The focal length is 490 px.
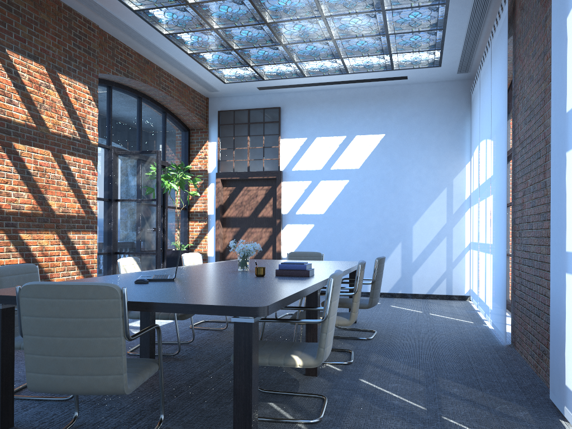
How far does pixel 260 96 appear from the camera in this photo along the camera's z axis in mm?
9989

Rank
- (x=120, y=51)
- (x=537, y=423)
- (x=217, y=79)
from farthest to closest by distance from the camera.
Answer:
(x=217, y=79)
(x=120, y=51)
(x=537, y=423)

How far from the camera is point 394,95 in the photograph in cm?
930

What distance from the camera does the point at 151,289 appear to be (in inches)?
122

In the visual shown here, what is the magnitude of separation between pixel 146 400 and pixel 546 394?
2.89 meters

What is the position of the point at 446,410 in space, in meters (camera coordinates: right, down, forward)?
(1.06, 1.17, 3.29)

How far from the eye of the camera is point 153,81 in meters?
8.21

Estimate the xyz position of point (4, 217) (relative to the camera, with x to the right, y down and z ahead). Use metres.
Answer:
(-2.98, -0.18, 5.24)

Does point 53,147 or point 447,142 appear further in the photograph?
point 447,142

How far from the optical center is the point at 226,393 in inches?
142

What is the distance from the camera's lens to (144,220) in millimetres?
7718

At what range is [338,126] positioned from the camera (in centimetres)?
957

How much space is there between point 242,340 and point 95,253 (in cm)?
486

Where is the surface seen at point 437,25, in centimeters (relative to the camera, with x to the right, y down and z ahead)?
(205, -283, 672)

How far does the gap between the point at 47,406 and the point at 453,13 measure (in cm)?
622

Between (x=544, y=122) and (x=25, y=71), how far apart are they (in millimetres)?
5279

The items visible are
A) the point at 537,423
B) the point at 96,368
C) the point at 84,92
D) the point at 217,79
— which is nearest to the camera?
the point at 96,368

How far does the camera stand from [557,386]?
10.7 ft

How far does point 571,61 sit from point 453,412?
2.32m

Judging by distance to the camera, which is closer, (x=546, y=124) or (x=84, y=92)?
(x=546, y=124)

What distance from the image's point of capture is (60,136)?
238 inches

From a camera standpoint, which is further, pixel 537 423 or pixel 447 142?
pixel 447 142

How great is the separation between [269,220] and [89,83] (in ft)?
14.6
